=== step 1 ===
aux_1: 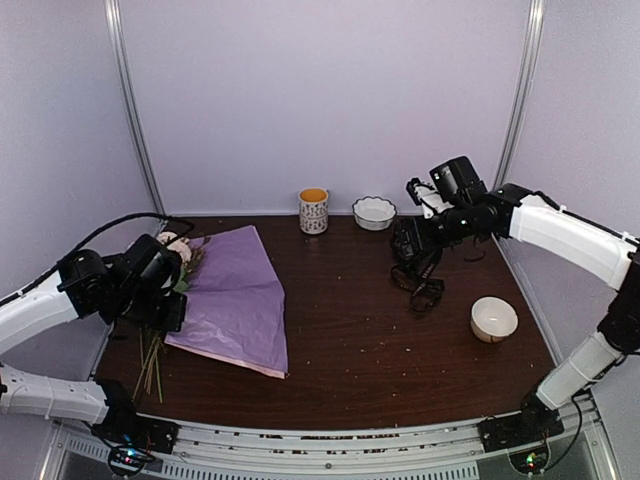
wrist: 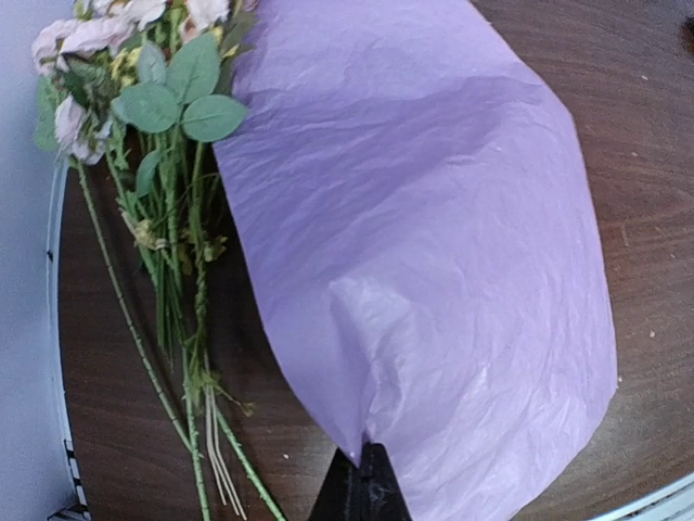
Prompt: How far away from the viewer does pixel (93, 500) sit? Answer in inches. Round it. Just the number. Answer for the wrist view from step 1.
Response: 9

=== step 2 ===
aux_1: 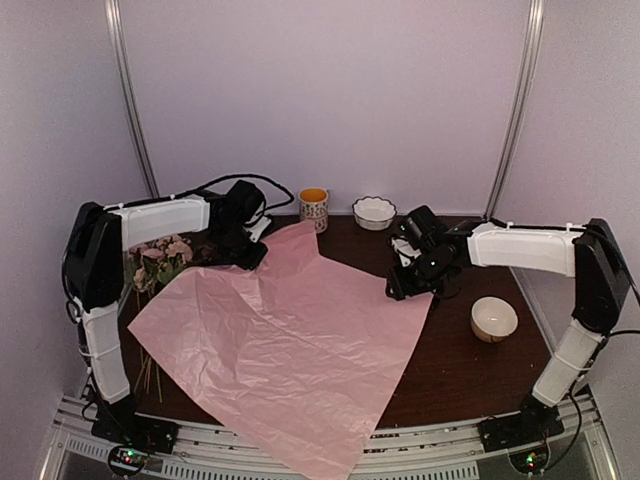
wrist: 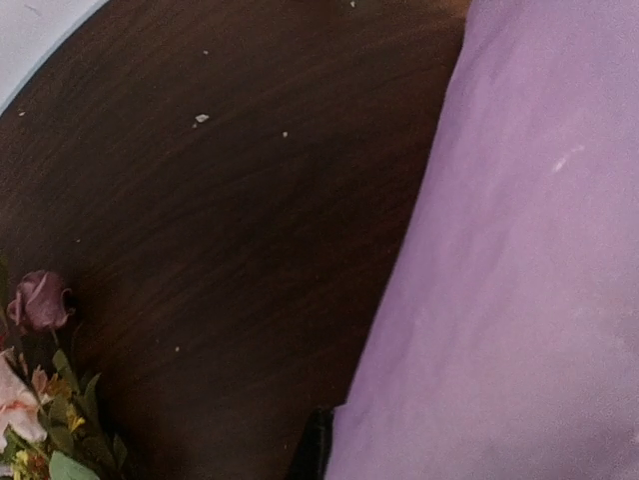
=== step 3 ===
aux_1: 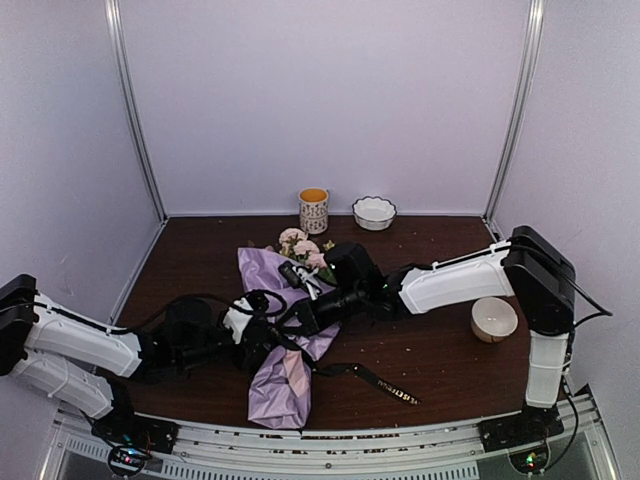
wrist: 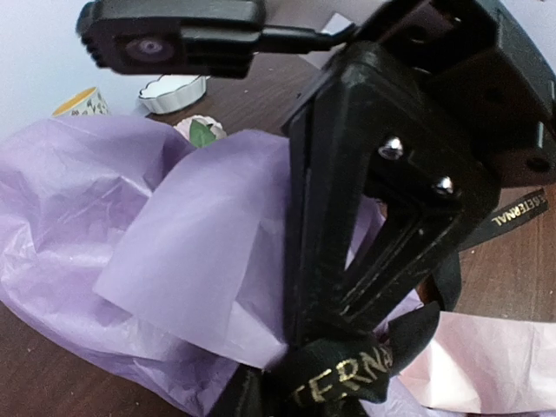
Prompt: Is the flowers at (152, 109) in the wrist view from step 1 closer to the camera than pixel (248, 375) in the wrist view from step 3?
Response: Nope

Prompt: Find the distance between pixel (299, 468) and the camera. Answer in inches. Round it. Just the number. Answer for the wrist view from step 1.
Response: 9

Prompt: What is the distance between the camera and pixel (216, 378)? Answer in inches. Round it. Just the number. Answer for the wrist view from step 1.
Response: 9

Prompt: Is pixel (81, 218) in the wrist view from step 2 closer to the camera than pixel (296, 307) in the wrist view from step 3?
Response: Nope

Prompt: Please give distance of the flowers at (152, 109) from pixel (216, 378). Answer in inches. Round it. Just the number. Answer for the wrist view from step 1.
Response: 7

